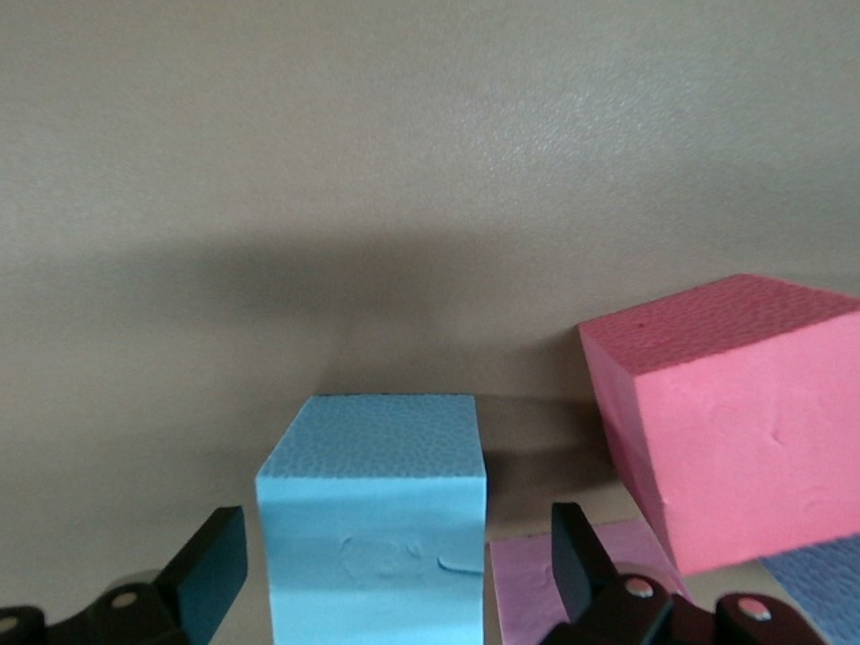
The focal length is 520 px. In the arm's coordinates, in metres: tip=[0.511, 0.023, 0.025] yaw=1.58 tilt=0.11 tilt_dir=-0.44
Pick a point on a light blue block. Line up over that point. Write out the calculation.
Light blue block: pixel (371, 523)
Spot straight below the gripper: (399, 513)
Error right in the image ≈ -0.004 m
Error up in the image ≈ 0.017 m
Image right, in the arm's axes = (cos(yaw), sin(yaw)) = (cos(1.58), sin(1.58)) = (-0.009, 1.000)
Image up, in the arm's axes = (-sin(yaw), cos(yaw)) = (-1.000, -0.009)
Move = error right * image right + error up * image up = -0.004 * (-0.009, 1.000) + 0.017 * (-1.000, -0.009) = (-0.017, -0.004) m
Target = tip + move = (0.511, 0.023) + (-0.017, -0.004) = (0.494, 0.019) m
Distance to move = sqrt((-0.017)^2 + (-0.004)^2) = 0.017 m
Lined up before the move (within 0.02 m)? 0.017 < 0.02, so yes
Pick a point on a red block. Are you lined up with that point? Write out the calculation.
Red block: pixel (724, 417)
Spot straight below the gripper: (399, 513)
Error right in the image ≈ 0.083 m
Error up in the image ≈ 0.044 m
Image right, in the arm's axes = (cos(yaw), sin(yaw)) = (cos(1.58), sin(1.58)) = (-0.009, 1.000)
Image up, in the arm's axes = (-sin(yaw), cos(yaw)) = (-1.000, -0.009)
Move = error right * image right + error up * image up = 0.083 * (-0.009, 1.000) + 0.044 * (-1.000, -0.009) = (-0.045, 0.083) m
Target = tip + move = (0.511, 0.023) + (-0.045, 0.083) = (0.466, 0.106) m
Distance to move = sqrt((-0.045)^2 + 0.083^2) = 0.094 m
Lined up (within 0.02 m)? 0.094 >= 0.02, so no
